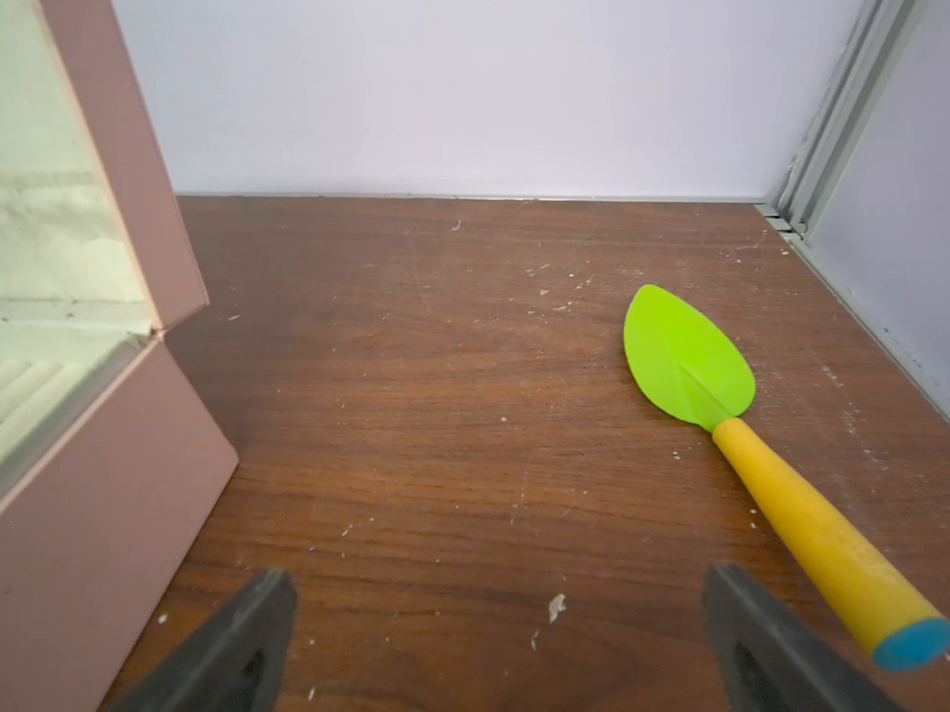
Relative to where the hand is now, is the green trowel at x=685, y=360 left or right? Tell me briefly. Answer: I'd say right.
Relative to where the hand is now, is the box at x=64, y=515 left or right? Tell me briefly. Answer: I'd say left.
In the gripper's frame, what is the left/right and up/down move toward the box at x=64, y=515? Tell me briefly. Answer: Move 14.1 centimeters to the left and 2.4 centimeters down.
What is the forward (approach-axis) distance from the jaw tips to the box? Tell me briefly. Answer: Estimated 3.8 centimeters.
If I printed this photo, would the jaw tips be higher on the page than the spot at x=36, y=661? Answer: Yes.
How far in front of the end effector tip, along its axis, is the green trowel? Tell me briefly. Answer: 17.0 centimeters ahead.
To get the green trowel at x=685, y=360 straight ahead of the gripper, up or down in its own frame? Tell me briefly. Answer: You'd move down.
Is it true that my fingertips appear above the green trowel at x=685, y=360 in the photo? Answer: No.
